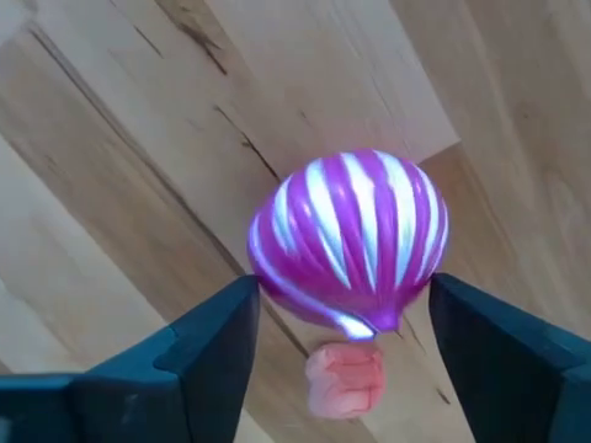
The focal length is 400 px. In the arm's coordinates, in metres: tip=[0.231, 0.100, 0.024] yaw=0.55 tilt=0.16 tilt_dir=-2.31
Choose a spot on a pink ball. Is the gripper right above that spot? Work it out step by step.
Pink ball: at (349, 229)
Spot straight below the gripper: (346, 291)
Error right in the picture ~ 0.000 m
Error up in the picture ~ 0.022 m
Picture right, in the arm's axes = (cos(yaw), sin(yaw)) = (cos(0.55), sin(0.55)) = (0.853, 0.523)
Picture up, in the arm's axes = (-sin(yaw), cos(yaw)) = (-0.523, 0.853)
Move = error right * picture right + error up * picture up = 0.000 * (0.853, 0.523) + 0.022 * (-0.523, 0.853) = (-0.012, 0.019) m
New position = tip + move = (0.231, 0.100) + (-0.012, 0.019) = (0.219, 0.119) m
Distance to move = sqrt((-0.012)**2 + 0.019**2) = 0.022 m
Lined up (within 0.02 m)? 0.022 >= 0.02, so no
